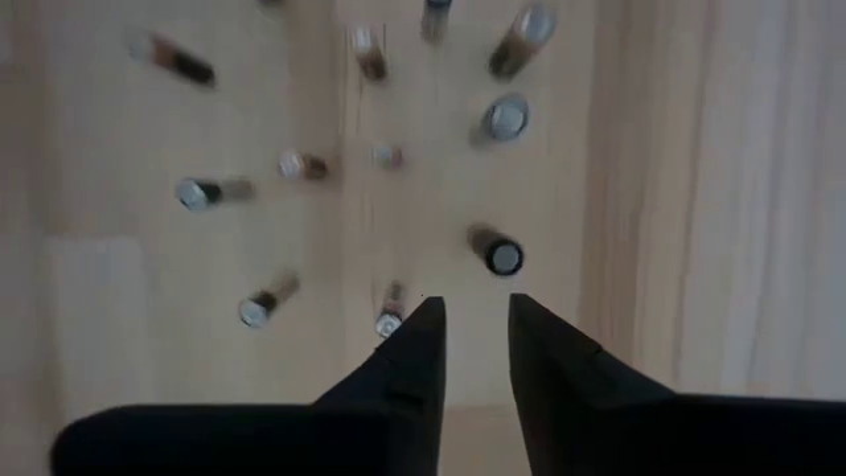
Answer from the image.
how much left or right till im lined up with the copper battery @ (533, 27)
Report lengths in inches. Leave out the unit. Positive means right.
0.9
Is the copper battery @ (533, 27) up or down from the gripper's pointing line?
up
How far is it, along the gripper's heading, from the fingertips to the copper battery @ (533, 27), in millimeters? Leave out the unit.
56
